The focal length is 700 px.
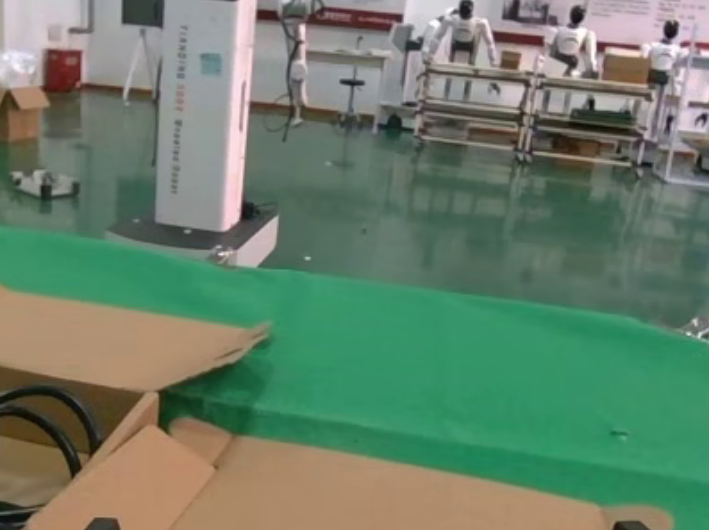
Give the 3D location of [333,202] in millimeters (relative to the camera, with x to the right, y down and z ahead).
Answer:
(-138, -391, 4369)

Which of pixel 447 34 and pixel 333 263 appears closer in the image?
pixel 333 263

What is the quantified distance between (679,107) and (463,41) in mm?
1900

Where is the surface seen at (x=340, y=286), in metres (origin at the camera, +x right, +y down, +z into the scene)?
(-0.017, 0.024, 0.782)

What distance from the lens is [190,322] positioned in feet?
2.126

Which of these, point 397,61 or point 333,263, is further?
point 397,61

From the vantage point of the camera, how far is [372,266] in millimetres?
3362

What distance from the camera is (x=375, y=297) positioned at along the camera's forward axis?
0.759m

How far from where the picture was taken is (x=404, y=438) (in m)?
0.502

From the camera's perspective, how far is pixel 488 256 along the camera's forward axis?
12.087ft

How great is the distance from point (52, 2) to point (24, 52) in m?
0.678

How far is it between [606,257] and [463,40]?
10.594 feet

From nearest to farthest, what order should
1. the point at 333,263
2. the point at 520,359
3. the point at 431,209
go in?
1. the point at 520,359
2. the point at 333,263
3. the point at 431,209

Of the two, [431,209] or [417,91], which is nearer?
[431,209]

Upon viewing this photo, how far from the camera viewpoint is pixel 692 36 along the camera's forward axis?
638.2 centimetres

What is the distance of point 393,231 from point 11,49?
4581 millimetres

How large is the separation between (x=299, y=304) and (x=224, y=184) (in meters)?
1.997

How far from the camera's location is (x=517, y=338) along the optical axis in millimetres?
693

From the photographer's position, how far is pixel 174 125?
2.580 meters

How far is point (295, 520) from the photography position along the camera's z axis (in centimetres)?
39.3

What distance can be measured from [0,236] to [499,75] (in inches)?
230.65

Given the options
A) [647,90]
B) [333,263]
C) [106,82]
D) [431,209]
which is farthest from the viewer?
[106,82]

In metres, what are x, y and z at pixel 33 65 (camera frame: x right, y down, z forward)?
(-2.719, -1.692, 5.704)
